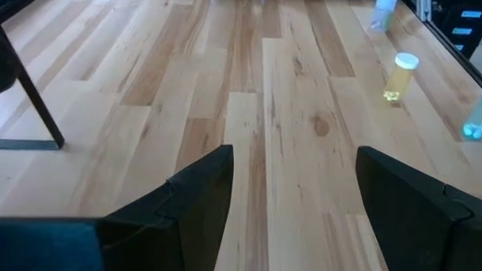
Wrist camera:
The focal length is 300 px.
Input: Which of the gripper's sides, right or left, faces the yellow bottle near (405, 60) from the wrist camera's view?
Output: Right.
Input: Which side should I shove the yellow bottle near (405, 60) from, left or right, so it slides out of the frame across the more distant side edge?
Output: Right.
